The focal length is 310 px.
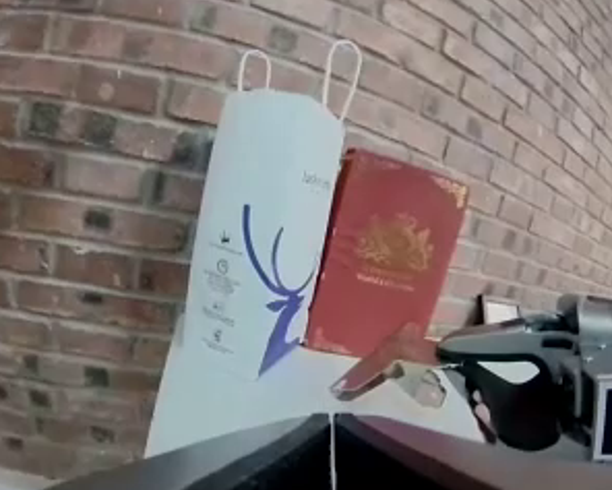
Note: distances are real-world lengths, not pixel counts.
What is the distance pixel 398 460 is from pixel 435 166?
50.4 cm

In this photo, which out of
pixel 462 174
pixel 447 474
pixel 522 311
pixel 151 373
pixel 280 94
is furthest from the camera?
pixel 522 311

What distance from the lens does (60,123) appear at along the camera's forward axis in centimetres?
33.1

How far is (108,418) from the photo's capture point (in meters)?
0.419

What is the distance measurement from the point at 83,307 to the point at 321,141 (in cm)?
38.2

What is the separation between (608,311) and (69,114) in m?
0.574

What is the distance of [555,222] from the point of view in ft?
2.055

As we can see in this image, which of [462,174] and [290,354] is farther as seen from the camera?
[462,174]

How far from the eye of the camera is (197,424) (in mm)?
229

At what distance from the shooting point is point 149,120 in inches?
14.34

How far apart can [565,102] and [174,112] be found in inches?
31.76

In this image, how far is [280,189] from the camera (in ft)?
0.896

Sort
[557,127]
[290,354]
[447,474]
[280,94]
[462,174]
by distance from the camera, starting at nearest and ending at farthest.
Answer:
1. [447,474]
2. [280,94]
3. [290,354]
4. [462,174]
5. [557,127]

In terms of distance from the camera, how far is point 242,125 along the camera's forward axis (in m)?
0.276

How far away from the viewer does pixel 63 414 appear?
15.56 inches

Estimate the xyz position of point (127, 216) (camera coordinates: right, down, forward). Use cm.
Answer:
(-23.2, -4.0, 38.0)

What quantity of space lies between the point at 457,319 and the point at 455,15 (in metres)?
0.578

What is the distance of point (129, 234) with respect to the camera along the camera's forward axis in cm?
38.4

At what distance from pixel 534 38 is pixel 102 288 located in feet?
2.998

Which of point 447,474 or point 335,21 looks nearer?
point 447,474

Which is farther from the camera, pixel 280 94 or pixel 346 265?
pixel 346 265

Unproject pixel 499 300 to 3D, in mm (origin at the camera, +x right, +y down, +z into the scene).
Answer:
(419, 118, 600)

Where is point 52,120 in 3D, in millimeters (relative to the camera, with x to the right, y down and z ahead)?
(-321, -160, 327)
